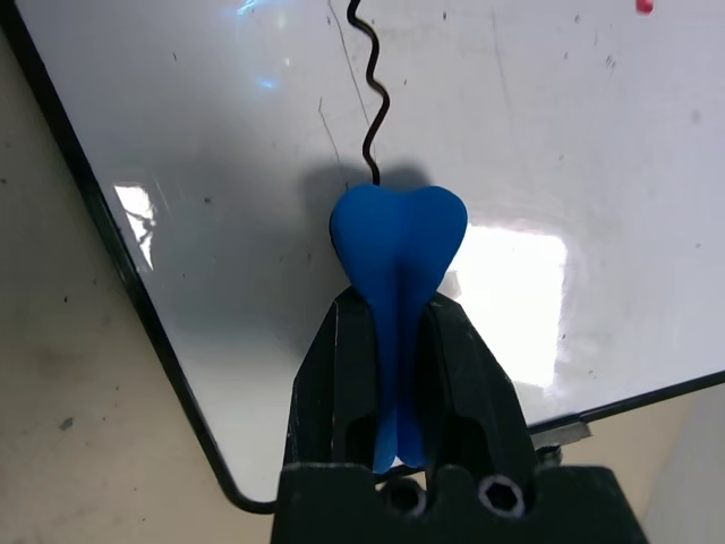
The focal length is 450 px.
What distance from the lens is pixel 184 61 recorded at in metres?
0.107

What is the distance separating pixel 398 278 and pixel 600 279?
6.9 centimetres

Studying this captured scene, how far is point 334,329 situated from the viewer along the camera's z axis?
0.320 feet

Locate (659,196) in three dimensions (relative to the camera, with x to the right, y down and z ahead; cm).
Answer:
(8.8, -2.2, 12.8)

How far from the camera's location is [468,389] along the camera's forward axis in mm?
84

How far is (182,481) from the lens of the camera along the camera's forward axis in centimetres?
12.8

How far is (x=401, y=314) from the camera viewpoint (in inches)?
4.24

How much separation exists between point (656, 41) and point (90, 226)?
0.505 feet

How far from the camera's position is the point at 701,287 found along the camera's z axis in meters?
0.138

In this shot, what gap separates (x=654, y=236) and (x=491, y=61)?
7.2 centimetres

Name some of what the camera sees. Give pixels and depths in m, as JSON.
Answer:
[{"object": "blue eraser", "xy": [398, 243], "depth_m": 0.107}]

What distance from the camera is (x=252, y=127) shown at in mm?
113

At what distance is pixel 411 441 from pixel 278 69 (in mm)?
97

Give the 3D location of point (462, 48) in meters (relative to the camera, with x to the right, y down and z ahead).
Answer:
(0.027, -0.056, 0.112)

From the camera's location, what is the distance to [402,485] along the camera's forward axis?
0.066 metres
